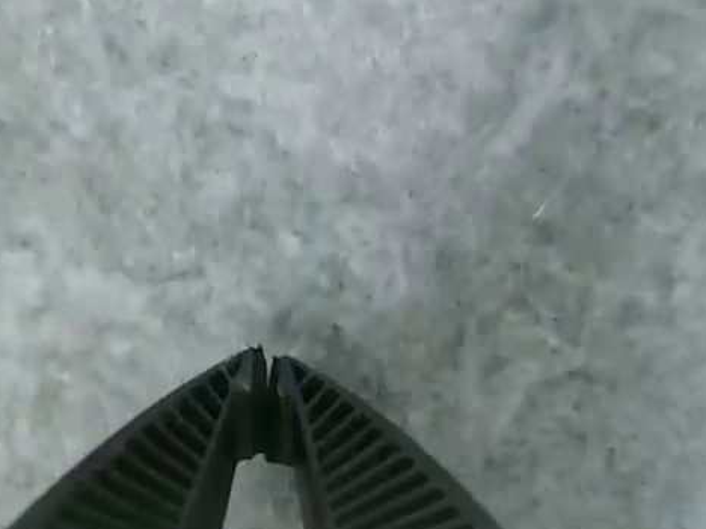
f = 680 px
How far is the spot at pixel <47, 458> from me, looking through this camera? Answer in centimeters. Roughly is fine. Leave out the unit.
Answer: 13
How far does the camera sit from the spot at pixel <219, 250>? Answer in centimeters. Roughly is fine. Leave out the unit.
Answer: 13
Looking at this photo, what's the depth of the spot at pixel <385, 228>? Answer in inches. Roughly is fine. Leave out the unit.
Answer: 5
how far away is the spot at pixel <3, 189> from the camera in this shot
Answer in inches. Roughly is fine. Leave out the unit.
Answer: 5
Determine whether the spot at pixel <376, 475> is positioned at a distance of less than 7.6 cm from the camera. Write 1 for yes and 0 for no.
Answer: 0
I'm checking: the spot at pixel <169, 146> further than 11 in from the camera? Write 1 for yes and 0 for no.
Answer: 0
